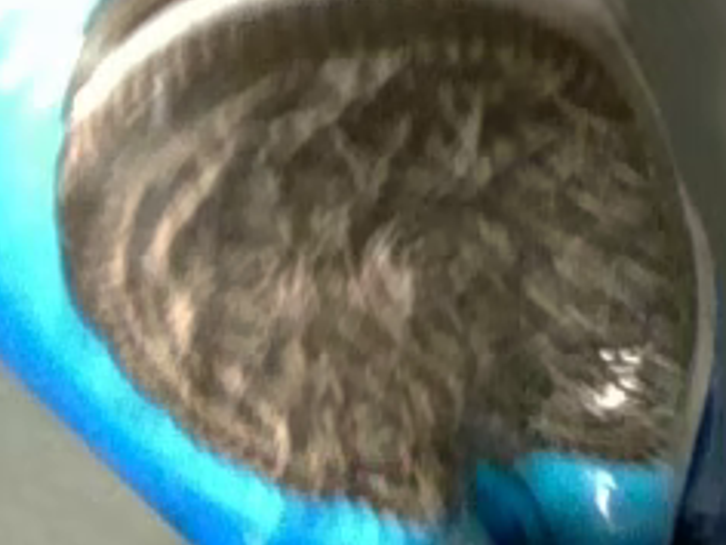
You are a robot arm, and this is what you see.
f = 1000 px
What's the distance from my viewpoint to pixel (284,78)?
about 2.5 inches
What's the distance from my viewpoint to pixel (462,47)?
about 2.6 inches
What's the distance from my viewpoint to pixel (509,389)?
about 2.7 inches
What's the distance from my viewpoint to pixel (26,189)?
about 2.7 inches
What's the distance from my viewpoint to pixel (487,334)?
about 2.7 inches
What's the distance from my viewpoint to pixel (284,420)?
about 2.7 inches
